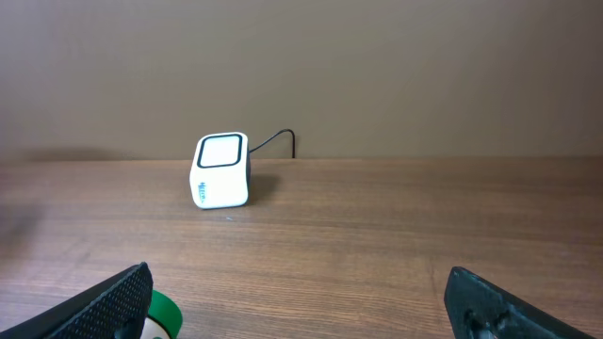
How close are the fingertips to the white rounded-square barcode scanner, distance-wise? Answer: Around 40.7 centimetres
